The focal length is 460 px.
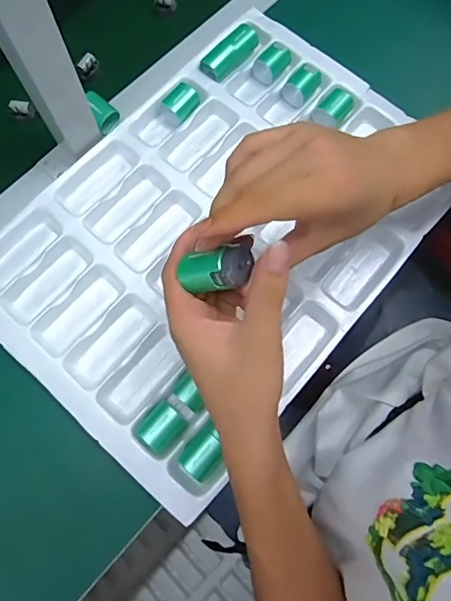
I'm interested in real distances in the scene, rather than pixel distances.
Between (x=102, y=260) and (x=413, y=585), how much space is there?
1.129ft

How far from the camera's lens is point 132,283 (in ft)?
1.456

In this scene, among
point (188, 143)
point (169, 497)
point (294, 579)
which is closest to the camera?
point (294, 579)

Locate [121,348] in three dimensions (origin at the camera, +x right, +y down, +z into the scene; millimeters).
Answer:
(-99, 45, 443)

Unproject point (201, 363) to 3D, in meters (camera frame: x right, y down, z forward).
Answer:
(-0.016, 0.040, 0.304)

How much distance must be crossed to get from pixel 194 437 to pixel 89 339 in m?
0.132

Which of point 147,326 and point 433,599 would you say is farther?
point 147,326

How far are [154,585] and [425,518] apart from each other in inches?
30.35

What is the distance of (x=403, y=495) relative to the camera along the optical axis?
1.066 feet

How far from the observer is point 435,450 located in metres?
0.363

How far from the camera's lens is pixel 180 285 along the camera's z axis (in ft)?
1.052

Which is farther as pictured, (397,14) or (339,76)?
(397,14)

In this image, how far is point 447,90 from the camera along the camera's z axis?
61.0 cm

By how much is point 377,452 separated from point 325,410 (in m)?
0.132

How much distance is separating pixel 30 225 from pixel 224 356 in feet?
0.912

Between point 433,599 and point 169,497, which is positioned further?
point 169,497

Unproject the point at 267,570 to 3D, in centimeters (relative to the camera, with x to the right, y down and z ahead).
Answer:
(2.9, 18.4, 33.3)

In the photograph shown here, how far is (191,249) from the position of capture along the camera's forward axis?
328mm

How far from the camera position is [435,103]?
62.5 cm

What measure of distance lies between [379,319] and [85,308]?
366mm

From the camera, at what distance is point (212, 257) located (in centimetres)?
31.3

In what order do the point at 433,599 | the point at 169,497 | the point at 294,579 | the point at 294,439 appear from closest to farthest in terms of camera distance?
the point at 433,599
the point at 294,579
the point at 169,497
the point at 294,439

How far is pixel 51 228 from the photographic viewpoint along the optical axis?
46.5 cm
